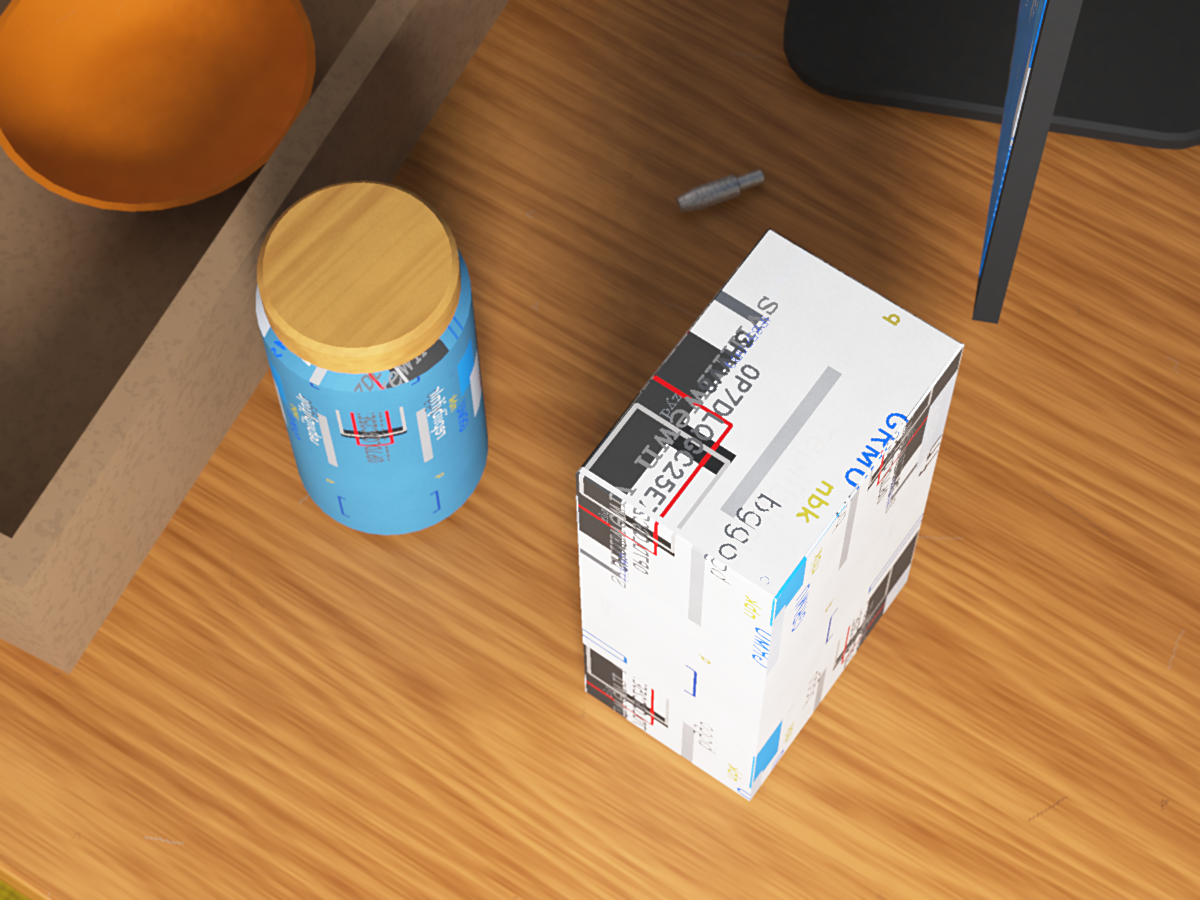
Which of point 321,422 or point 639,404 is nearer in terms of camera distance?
point 639,404

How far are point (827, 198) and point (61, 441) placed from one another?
28.9 centimetres

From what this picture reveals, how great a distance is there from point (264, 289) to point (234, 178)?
0.15m

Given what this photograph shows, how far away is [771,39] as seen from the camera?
1.00m

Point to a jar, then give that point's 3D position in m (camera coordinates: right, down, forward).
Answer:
(374, 355), at (-0.068, -0.028, 0.795)

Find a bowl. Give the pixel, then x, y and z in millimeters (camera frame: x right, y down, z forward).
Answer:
[150, 94], at (-167, -132, 984)

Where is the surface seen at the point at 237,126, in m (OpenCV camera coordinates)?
(-0.134, -0.119, 0.978)

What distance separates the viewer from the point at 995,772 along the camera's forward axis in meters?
0.88

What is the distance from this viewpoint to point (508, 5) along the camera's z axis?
1.01 metres

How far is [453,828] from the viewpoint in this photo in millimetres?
868

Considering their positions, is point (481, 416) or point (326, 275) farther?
point (481, 416)

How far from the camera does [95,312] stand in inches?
37.38

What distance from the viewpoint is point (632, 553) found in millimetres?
754

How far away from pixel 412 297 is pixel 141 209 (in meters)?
0.18

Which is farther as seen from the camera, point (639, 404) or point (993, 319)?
point (993, 319)

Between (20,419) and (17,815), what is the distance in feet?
0.47

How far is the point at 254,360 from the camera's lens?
0.93 metres

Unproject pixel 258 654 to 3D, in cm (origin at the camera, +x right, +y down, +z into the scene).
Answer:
(-11.5, 6.9, 89.5)

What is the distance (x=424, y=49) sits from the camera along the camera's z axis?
0.95m
